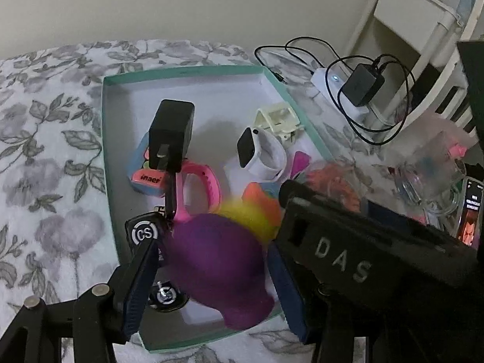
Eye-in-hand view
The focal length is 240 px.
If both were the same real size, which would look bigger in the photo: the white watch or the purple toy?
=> the purple toy
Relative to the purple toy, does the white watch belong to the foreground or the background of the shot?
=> the background
